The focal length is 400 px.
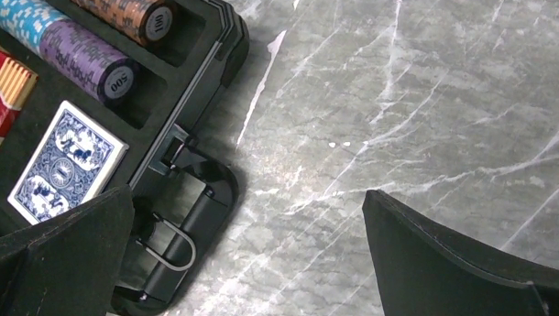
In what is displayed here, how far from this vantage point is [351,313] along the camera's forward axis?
0.28m

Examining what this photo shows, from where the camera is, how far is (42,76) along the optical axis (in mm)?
304

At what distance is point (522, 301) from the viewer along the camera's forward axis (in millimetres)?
61

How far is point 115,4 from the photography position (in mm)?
273

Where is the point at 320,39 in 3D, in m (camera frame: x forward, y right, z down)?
(0.305, 0.031, -0.091)

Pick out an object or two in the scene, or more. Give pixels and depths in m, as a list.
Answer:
- blue deck (68,163): 0.281 m

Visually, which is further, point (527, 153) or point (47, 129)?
point (47, 129)

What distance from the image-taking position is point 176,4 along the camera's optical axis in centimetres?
28.6

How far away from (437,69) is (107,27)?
0.799 ft

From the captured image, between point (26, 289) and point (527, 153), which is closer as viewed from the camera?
point (26, 289)

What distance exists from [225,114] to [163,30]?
0.08 meters

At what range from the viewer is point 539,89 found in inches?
10.39

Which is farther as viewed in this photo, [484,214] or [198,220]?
[198,220]

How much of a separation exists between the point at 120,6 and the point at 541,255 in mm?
322

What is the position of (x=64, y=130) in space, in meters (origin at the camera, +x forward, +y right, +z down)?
(0.284, -0.159, -0.020)

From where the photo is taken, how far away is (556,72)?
262mm

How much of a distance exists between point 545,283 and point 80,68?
291 mm

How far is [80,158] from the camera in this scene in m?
0.28
